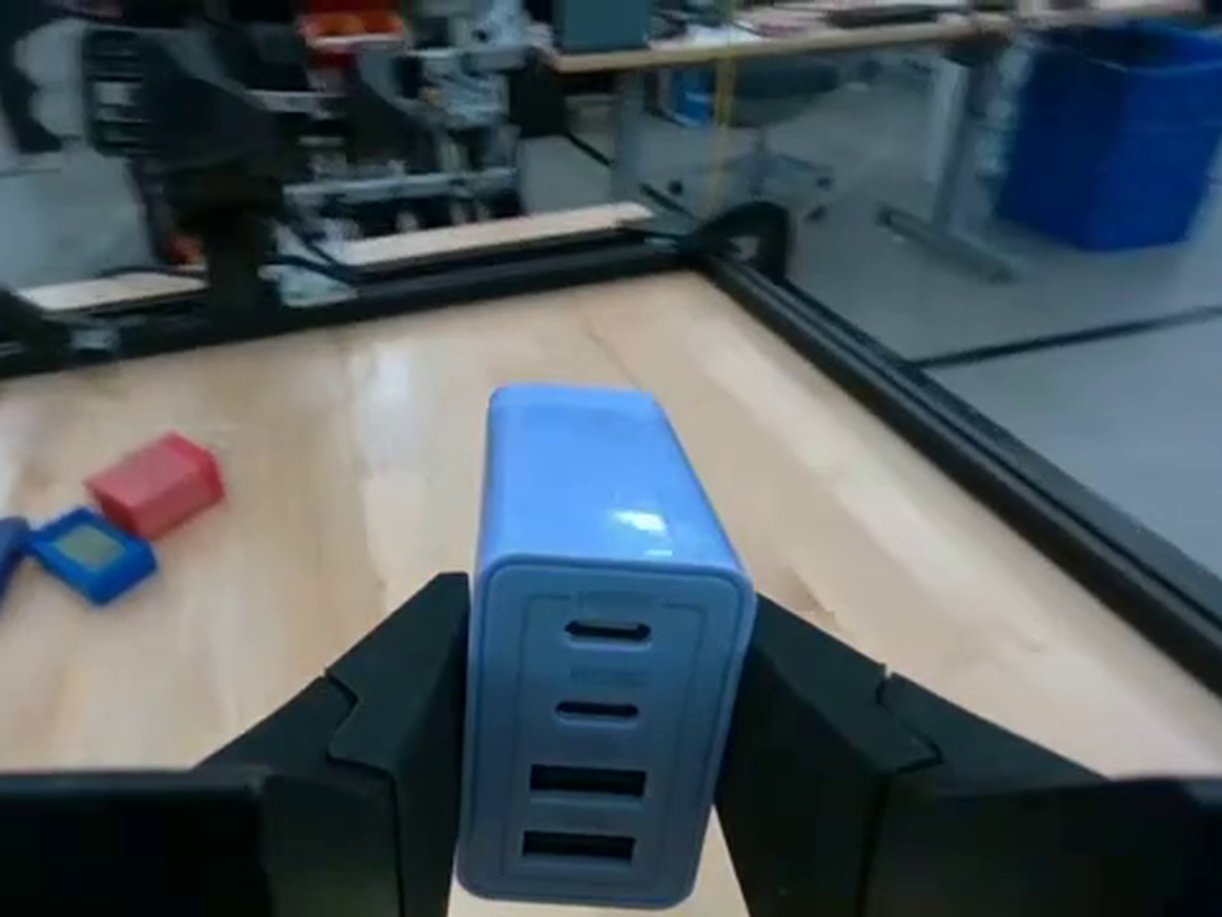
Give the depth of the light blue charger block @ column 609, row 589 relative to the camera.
I'd say 7.7 cm.
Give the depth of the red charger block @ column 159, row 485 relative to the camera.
I'd say 42.8 cm.
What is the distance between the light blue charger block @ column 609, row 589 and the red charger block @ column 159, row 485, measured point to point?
It comes to 39.6 cm.
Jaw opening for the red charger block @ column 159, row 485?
About 6.1 cm, judging by the image.
